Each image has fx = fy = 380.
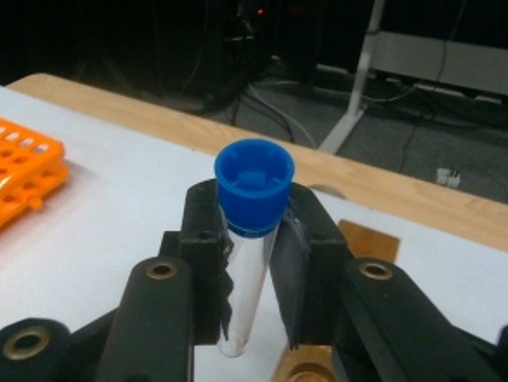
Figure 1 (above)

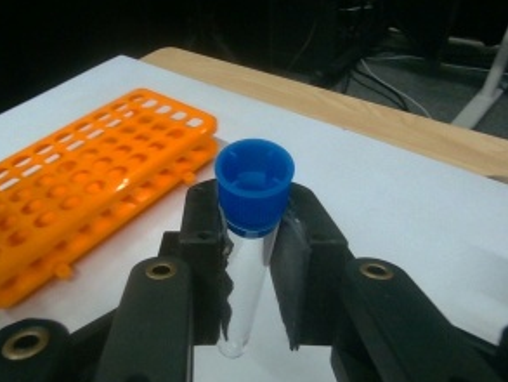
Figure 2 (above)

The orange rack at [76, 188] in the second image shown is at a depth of 11.3 in.
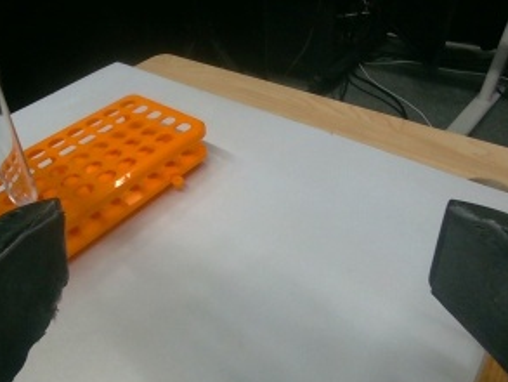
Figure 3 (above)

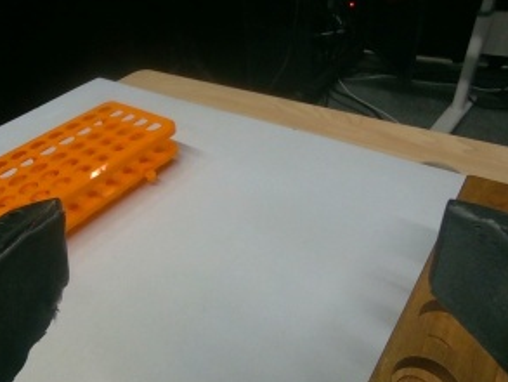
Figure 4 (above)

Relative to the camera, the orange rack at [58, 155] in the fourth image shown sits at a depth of 14.2 in.
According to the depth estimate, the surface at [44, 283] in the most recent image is 2.8 in from the camera.
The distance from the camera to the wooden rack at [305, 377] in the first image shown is 6.3 in.
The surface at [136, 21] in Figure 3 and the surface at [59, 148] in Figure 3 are 46.3 in apart.
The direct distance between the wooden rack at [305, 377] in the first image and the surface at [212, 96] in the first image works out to 63.0 in.
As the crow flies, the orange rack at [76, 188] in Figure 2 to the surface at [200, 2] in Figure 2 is 57.0 in.
